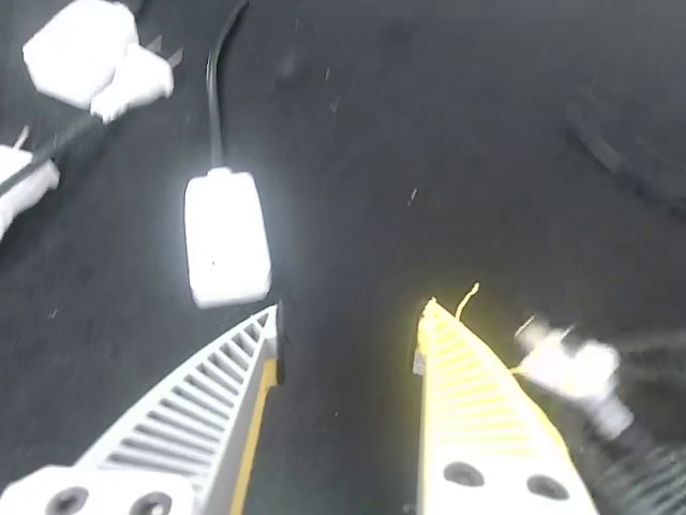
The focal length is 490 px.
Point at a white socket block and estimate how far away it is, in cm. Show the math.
Pixel: (72, 56)
Edges: (50, 20), (113, 75)
Size in pixels = sqrt((113 - 50)^2 + (75 - 20)^2) = 84 px
Real size: about 4.1 cm
Depth = focal length * real size / size in pixels = 490 * 4.1 / 84 = 23.9 cm
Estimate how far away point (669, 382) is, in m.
0.214
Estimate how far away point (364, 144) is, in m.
0.250
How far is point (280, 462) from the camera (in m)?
0.176
